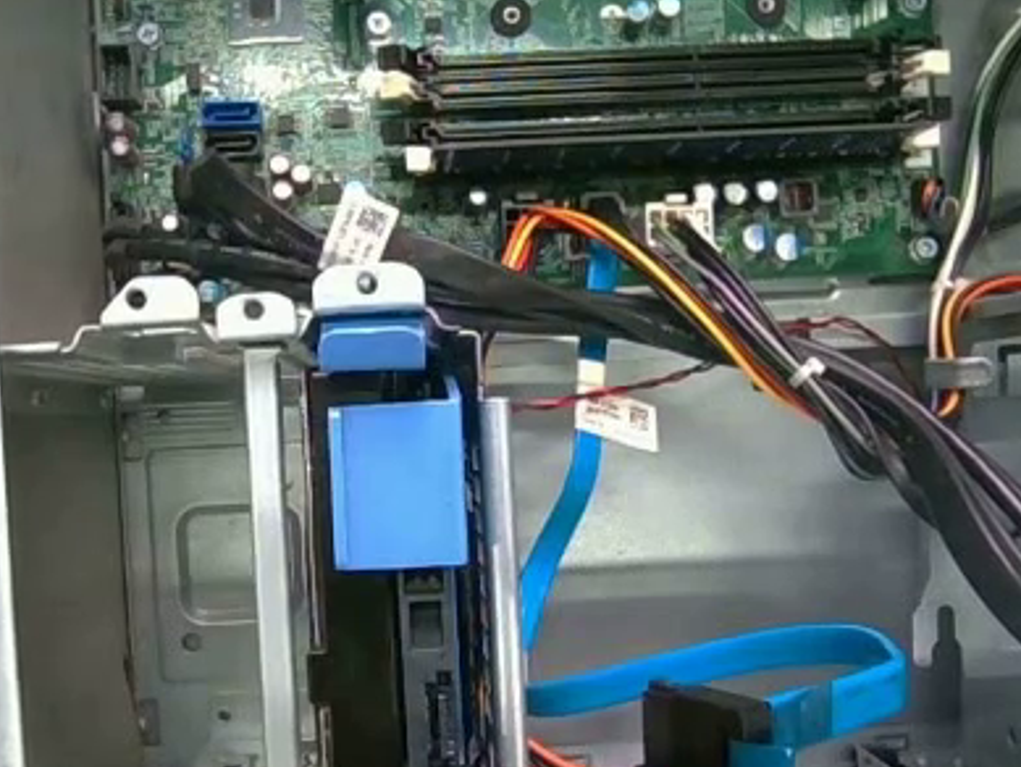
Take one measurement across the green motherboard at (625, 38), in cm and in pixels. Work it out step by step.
True size ≈ 24.3 cm
Edge pixels: (98, 38), (930, 38)
Apparent size = 930 - 98 = 832 px
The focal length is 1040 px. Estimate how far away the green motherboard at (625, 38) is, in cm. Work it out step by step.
Distance = focal length · true size / apparent size = 1040 · 24.3 / 832 = 30.4 cm
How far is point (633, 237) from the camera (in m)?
0.26
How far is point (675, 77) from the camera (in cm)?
29.8
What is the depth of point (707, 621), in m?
0.33
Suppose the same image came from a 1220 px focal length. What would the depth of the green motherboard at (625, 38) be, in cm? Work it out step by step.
Distance = focal length · true size / apparent size = 1220 · 24.3 / 832 = 35.6 cm
